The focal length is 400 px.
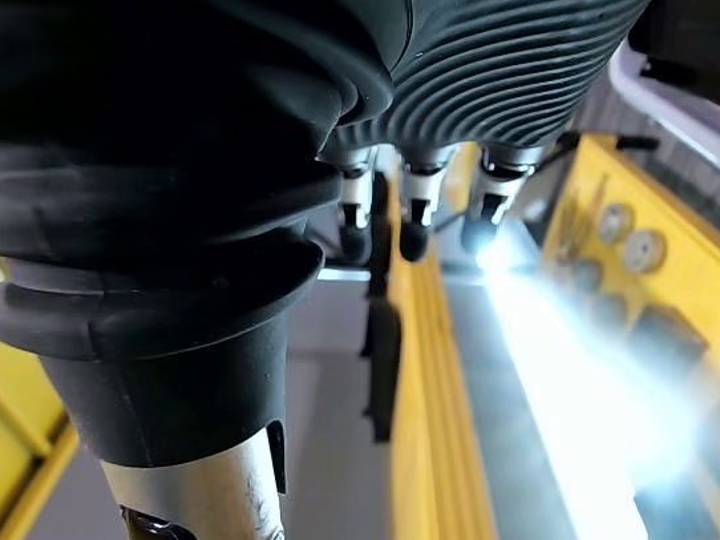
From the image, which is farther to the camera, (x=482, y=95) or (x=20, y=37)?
(x=482, y=95)

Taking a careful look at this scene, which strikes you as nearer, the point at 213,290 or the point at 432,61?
the point at 213,290

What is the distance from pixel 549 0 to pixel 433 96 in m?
0.027

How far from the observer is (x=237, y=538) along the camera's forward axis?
0.257 feet

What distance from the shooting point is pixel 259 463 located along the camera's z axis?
0.265 feet

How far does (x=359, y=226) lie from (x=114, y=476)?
131 mm

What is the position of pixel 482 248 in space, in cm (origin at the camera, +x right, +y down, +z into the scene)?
(5.7, -1.0, 18.6)

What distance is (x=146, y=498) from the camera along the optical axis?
0.071m

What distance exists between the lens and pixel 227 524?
7.7 centimetres

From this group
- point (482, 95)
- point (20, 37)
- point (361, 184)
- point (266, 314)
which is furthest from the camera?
point (361, 184)

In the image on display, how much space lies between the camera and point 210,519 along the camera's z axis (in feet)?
0.247

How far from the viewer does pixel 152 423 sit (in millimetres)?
66

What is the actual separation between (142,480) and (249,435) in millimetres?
20

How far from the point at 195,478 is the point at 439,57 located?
95 millimetres

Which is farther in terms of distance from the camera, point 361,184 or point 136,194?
point 361,184

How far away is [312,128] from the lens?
64 millimetres

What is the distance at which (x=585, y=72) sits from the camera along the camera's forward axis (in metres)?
0.093

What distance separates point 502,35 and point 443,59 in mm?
12

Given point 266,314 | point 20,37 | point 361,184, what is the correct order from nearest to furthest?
1. point 20,37
2. point 266,314
3. point 361,184

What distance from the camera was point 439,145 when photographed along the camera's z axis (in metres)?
0.114

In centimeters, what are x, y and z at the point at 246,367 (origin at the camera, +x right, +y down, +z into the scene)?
(-2.0, 1.8, 7.0)

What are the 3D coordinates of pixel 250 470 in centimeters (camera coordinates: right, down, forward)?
(-2.2, 4.1, 7.9)
